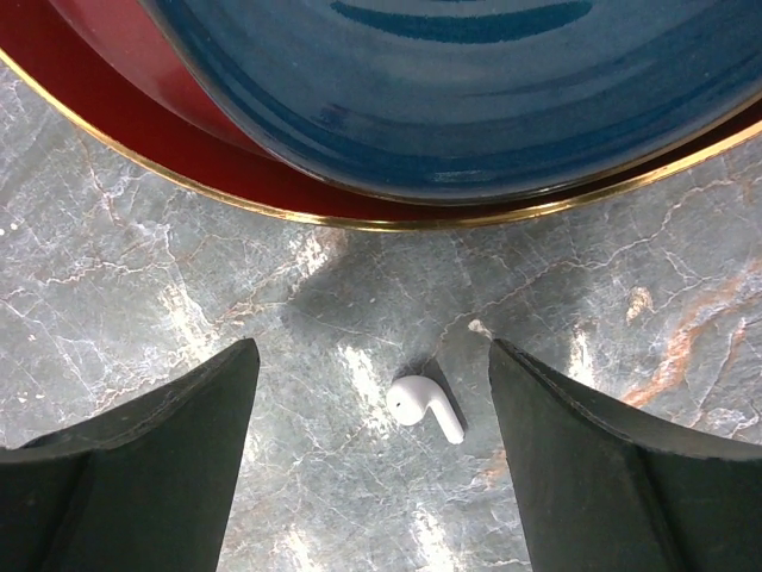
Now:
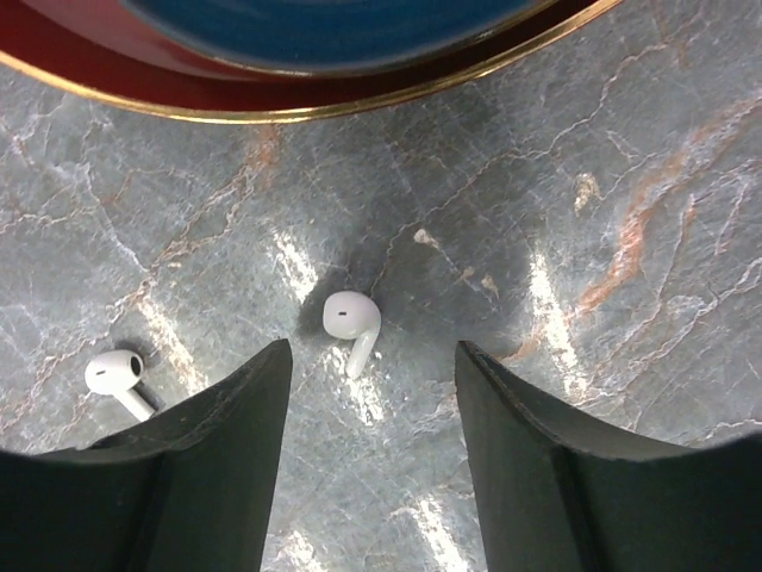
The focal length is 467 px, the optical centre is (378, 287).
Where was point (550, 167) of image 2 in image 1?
[607, 278]
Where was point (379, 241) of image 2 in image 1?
[434, 325]
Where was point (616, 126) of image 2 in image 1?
[675, 249]
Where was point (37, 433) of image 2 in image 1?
hidden
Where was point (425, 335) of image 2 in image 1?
[468, 414]
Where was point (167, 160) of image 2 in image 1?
[242, 230]
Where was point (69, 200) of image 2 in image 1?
[147, 255]
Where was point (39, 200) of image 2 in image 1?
[119, 251]
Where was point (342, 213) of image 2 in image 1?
[402, 297]
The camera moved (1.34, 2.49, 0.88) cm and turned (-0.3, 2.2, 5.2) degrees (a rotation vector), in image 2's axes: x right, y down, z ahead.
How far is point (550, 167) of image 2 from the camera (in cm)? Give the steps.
Match in image 1: (607, 278)
Lens distortion: small
With the camera's turn undone = (607, 278) rotated by (0.3, -2.2, -5.2) degrees = (583, 256)
Disparity in y = 256 - 167 = 89 px
Pixels from centre = 256 - 287 = -31 px
Depth = (focal length * move down - pixels from centre * move ahead) / disparity = (467 * 2.49 - (-31) * 0.88) / 89 = (1162.83 - (-27.28)) / 89 = 1190.11 / 89 = 13.4 cm
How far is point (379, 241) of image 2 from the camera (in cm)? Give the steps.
Match in image 1: (434, 325)
Lens distortion: small
With the camera's turn undone = (434, 325) rotated by (0.3, -2.2, -5.2) degrees = (419, 318)
Disparity in y = 318 - 241 = 77 px
Pixels from centre = 318 - 287 = 31 px
Depth = (focal length * move down - pixels from centre * move ahead) / disparity = (467 * 2.49 - 31 * 0.88) / 77 = (1162.83 - 27.28) / 77 = 1135.55 / 77 = 14.7 cm
